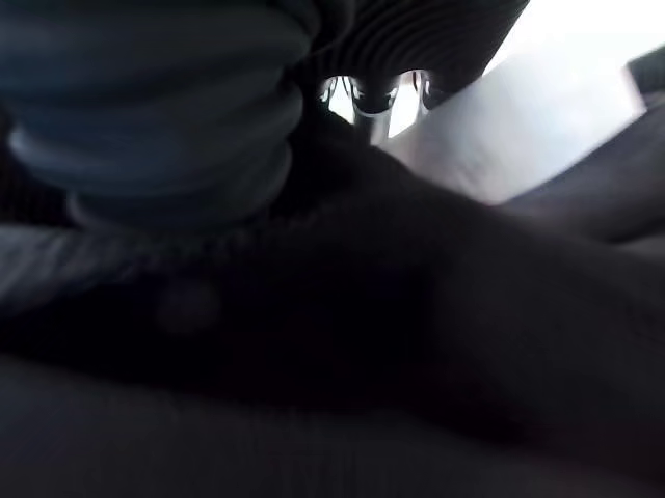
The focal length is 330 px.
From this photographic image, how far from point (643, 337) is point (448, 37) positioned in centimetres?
9.8

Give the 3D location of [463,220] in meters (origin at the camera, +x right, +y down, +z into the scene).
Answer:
(0.032, -0.010, 0.073)

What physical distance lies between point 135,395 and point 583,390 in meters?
0.09

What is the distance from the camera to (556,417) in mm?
60

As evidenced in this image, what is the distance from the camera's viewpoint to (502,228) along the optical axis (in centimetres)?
7.3

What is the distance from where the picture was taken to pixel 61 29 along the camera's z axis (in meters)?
0.06

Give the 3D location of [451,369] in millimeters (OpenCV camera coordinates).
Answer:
(25, 20, 62)

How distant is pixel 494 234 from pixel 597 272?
0.02m

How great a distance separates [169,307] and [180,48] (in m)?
0.05

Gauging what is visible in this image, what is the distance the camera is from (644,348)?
6.6 centimetres

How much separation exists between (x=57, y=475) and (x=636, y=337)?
0.331ft

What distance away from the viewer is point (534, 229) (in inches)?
2.97

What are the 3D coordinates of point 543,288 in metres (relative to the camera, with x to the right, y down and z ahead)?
(0.047, 0.005, 0.069)

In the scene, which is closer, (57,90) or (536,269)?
(57,90)

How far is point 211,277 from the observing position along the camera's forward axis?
2.40 inches

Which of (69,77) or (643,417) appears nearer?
(69,77)

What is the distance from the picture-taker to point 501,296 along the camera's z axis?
0.223 ft

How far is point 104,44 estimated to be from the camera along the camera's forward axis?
0.06 meters

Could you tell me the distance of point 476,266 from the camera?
70mm

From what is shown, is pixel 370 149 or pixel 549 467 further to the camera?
pixel 370 149
